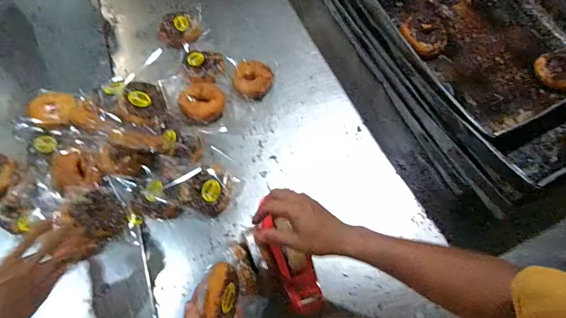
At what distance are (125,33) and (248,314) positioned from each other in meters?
0.739

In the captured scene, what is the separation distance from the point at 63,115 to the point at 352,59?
2.149 ft

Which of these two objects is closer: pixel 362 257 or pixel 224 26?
pixel 362 257

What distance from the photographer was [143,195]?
28.29 inches

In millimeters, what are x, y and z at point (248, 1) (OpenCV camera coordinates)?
(-90, -421, 971)

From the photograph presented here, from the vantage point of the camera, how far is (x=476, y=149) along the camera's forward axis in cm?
57.9

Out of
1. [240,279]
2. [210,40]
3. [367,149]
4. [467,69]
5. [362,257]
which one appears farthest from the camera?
[210,40]

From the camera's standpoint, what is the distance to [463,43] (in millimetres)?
701

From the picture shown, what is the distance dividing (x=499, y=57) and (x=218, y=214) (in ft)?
2.124

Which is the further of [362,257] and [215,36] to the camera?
[215,36]

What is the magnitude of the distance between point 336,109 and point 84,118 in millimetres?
529

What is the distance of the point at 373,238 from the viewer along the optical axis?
47.7cm

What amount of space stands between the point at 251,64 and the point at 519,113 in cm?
56.5

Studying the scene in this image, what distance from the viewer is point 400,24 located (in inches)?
27.45

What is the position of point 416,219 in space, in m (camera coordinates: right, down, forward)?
(0.270, 0.121, 0.703)

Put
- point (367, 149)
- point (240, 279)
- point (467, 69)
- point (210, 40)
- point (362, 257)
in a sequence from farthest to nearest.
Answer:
point (210, 40), point (367, 149), point (467, 69), point (240, 279), point (362, 257)

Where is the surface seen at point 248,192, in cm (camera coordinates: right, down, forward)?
(-6.8, 6.6, 73.2)

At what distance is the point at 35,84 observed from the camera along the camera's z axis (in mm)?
879

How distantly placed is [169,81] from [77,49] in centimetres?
27.8

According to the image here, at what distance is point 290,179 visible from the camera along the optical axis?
2.505ft

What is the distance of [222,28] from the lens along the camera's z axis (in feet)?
3.050

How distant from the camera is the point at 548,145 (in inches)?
23.72

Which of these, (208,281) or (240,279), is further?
(240,279)
